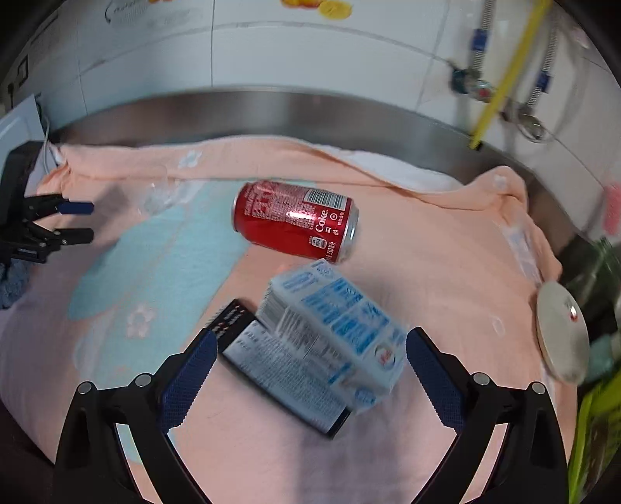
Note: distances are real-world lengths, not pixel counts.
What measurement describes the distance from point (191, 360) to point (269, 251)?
0.175m

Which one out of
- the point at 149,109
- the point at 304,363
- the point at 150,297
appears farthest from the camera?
the point at 149,109

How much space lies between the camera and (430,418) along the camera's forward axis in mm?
157

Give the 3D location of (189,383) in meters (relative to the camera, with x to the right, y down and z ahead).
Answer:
(-0.045, 0.046, 0.074)

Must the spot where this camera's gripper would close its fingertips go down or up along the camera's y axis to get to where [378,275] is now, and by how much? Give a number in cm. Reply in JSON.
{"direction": "up", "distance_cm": 2.4}

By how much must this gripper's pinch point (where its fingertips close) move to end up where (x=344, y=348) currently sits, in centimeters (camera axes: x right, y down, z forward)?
(1.9, 1.4, 0.4)

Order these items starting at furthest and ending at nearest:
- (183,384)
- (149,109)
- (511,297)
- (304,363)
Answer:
(149,109) → (511,297) → (304,363) → (183,384)

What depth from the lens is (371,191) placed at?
0.325 metres

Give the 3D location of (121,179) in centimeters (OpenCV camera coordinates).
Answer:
(-32.4, -14.4, 29.6)

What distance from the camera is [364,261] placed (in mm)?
251

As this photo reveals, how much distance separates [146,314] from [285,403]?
0.153 meters

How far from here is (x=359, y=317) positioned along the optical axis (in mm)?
159

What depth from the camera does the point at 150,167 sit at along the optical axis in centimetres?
29.8

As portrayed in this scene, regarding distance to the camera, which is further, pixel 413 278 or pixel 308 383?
pixel 413 278

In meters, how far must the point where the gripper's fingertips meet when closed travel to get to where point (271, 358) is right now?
0.056

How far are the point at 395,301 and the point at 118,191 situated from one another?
16.90 inches

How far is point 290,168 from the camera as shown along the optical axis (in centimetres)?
31.9

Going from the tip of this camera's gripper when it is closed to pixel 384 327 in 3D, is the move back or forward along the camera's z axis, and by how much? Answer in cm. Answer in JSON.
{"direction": "forward", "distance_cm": 3.1}

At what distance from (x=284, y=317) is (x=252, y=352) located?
0.042 metres

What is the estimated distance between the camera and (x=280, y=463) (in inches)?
5.13

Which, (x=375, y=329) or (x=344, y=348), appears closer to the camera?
(x=344, y=348)

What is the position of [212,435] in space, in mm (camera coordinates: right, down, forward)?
(-74, 132, 136)

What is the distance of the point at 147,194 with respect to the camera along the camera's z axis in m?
0.283

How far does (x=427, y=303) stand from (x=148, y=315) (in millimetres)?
281

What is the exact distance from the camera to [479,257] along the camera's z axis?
0.921ft

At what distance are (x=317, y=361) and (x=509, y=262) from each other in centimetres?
35.1
